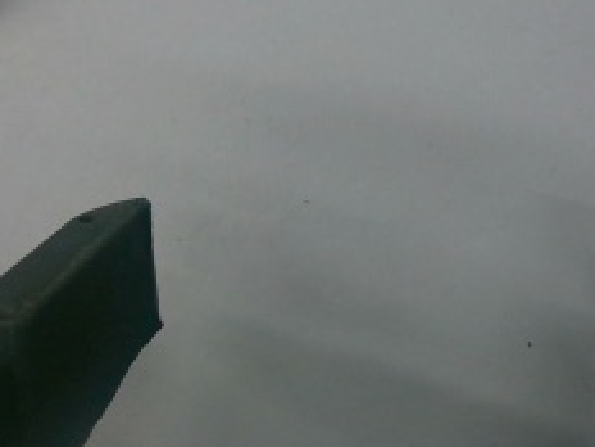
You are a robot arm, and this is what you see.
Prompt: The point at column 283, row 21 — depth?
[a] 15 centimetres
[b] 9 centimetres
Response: [a] 15 centimetres

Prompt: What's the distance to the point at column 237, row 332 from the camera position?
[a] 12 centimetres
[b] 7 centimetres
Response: [a] 12 centimetres

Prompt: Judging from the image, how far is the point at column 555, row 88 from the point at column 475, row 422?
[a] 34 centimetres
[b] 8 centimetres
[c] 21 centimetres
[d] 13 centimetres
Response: [b] 8 centimetres

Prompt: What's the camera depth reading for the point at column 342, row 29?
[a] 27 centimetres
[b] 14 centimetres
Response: [b] 14 centimetres

